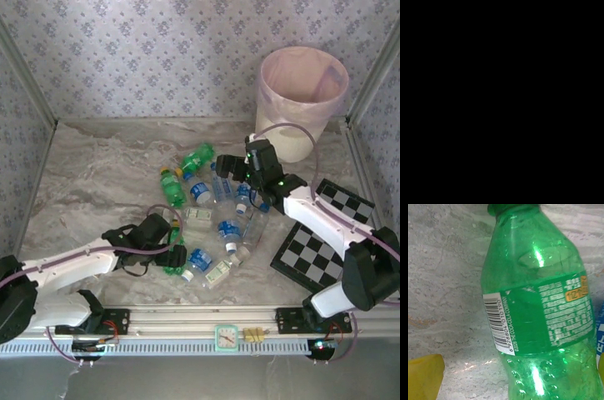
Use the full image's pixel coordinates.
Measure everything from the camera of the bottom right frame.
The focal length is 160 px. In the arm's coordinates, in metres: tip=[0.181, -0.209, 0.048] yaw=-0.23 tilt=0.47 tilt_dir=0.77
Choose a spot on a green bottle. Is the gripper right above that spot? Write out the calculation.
Green bottle: pixel (536, 310)
Going straight down, the gripper lands at: (509, 344)
Offset right in the picture ~ 0.003 m
Offset up in the picture ~ 0.032 m
Picture right, in the arm's axes = (cos(yaw), sin(yaw)) = (cos(-0.23), sin(-0.23)) = (0.974, -0.228)
Picture up, in the arm's axes = (-sin(yaw), cos(yaw)) = (0.228, 0.974)
Move = offset right * picture right + offset up * picture up = 0.003 * (0.974, -0.228) + 0.032 * (0.228, 0.974) = (0.010, 0.030) m
Target = tip + move = (0.181, -0.209) + (0.010, 0.030) = (0.191, -0.179) m
Distance to move = sqrt(0.010**2 + 0.030**2) = 0.032 m
Lined up (within 0.02 m)? 0.032 >= 0.02, so no
